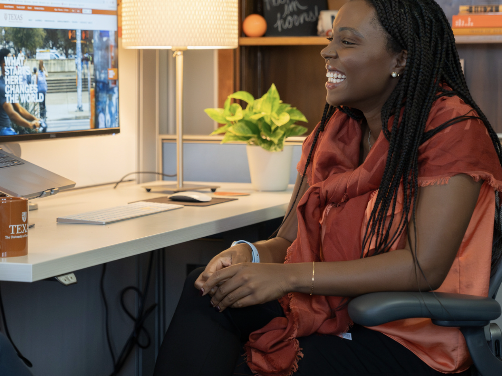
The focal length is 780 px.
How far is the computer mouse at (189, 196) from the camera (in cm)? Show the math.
Opposite edges: (168, 197), (211, 197)
True size ≈ 11.8 cm
Size in pixels = 211 - 168 = 43 px
Depth = focal length * true size / size in pixels = 780 * 11.8 / 43 = 214.0 cm
